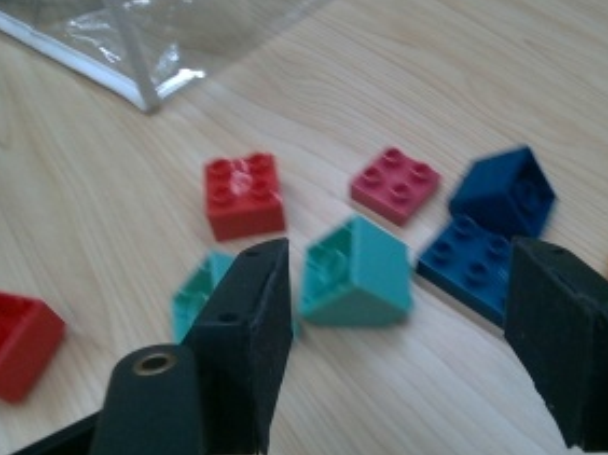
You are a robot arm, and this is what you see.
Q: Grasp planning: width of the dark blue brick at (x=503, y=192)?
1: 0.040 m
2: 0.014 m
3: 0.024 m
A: 1
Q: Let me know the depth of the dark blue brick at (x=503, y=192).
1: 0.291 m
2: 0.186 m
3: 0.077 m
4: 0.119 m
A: 2
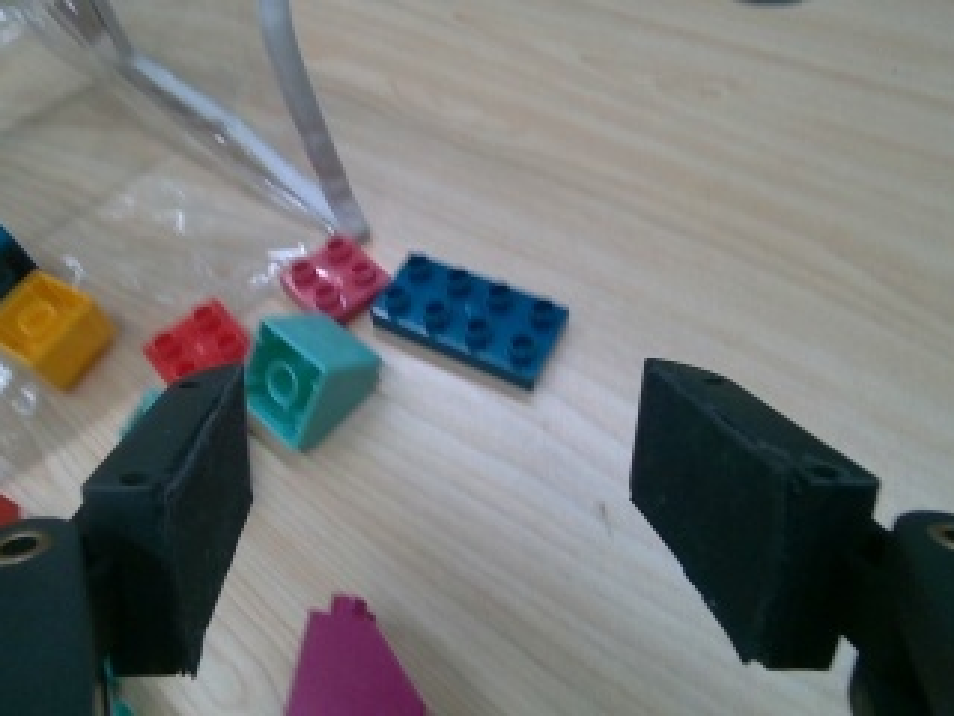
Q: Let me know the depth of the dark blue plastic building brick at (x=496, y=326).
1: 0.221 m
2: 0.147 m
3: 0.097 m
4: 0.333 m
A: 1
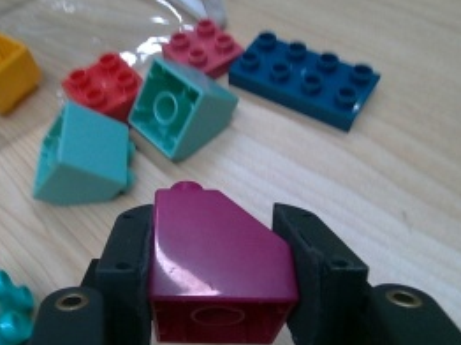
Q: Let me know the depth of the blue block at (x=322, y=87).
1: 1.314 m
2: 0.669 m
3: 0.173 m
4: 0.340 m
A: 3
